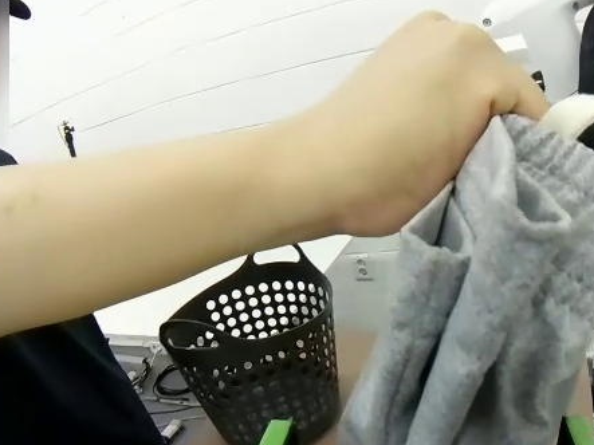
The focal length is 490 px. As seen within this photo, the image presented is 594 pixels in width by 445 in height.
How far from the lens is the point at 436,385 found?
115mm

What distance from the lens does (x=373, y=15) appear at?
1.62 metres

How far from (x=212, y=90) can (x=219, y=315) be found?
1400 mm

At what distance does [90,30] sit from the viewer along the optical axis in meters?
2.08

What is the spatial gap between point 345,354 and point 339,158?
0.70 metres

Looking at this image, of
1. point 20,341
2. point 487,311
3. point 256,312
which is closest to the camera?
point 487,311

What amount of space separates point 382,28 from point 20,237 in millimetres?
1654

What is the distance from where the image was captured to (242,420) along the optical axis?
0.60m

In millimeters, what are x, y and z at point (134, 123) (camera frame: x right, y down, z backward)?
(-756, -461, -2147)

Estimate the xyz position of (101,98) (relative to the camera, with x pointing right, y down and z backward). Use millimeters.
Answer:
(-952, -606, -2178)

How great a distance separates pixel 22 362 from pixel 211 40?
1643 mm

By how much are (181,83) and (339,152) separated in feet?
6.43

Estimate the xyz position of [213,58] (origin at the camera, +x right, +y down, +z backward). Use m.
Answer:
(-0.346, -0.670, -1.892)

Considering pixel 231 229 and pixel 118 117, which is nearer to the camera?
pixel 231 229

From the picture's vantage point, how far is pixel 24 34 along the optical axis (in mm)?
2239

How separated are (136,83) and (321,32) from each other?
89.5cm

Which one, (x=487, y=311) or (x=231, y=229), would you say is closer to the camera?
(x=487, y=311)

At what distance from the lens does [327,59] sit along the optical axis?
5.688ft

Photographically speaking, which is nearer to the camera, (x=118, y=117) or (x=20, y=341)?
(x=20, y=341)

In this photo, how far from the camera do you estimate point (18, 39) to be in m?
2.27

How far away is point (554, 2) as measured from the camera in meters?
0.35

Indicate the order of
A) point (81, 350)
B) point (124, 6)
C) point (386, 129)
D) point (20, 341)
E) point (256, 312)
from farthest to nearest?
point (124, 6) → point (256, 312) → point (81, 350) → point (20, 341) → point (386, 129)

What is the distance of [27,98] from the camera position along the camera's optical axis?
237.8 centimetres
